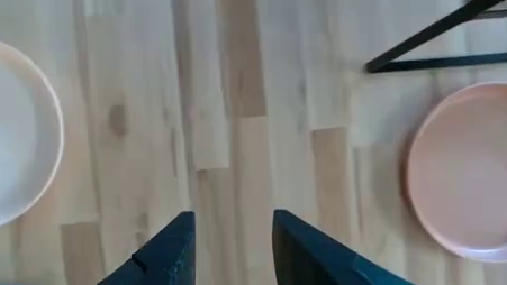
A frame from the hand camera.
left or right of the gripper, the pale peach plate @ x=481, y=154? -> right
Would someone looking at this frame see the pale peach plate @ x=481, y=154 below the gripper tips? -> no
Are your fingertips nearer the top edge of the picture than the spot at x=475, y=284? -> yes
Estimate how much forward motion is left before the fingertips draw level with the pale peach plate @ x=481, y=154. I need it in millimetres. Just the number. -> 275
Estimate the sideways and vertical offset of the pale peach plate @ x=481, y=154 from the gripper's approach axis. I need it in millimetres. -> right 292, down 71
